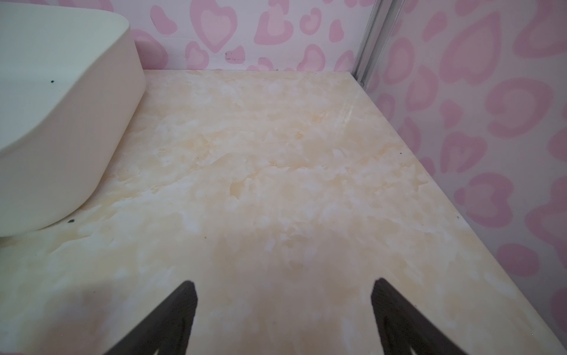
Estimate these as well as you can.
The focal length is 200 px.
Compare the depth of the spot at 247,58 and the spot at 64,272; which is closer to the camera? spot at 64,272
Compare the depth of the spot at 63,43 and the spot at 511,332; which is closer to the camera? spot at 511,332
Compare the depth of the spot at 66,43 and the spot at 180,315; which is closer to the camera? spot at 180,315
